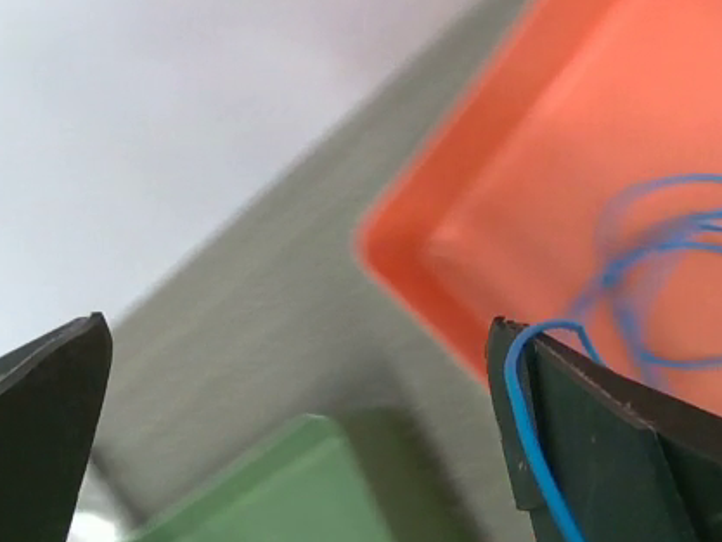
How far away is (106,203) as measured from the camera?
0.333m

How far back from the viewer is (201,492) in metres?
0.323

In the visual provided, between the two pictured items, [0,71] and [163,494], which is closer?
[0,71]

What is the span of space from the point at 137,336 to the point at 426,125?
233 millimetres

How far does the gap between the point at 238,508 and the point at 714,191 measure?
0.925ft

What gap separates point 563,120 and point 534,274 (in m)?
0.068

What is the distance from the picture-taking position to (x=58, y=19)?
8.91 inches

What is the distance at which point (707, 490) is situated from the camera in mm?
74

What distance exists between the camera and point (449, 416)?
1.047ft

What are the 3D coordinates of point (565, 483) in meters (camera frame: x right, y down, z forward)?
(0.033, 0.034, 0.113)

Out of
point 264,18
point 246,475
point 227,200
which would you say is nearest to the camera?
point 264,18

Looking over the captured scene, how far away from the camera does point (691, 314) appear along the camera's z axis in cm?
26.9

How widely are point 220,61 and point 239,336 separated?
16.6cm

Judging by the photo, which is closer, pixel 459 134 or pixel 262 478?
pixel 459 134

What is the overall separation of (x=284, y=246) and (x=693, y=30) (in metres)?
0.218

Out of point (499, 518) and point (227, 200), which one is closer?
point (499, 518)

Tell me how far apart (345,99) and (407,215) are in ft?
0.289

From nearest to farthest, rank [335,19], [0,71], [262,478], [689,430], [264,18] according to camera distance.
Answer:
[689,430] → [0,71] → [264,18] → [335,19] → [262,478]

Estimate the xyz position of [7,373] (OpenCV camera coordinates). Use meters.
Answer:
(-0.055, 0.016, 0.102)

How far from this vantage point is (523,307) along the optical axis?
304mm

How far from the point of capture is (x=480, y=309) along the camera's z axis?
31.4cm

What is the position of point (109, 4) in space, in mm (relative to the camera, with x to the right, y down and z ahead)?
(-89, -95, 232)

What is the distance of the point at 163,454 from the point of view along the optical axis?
41.3 centimetres
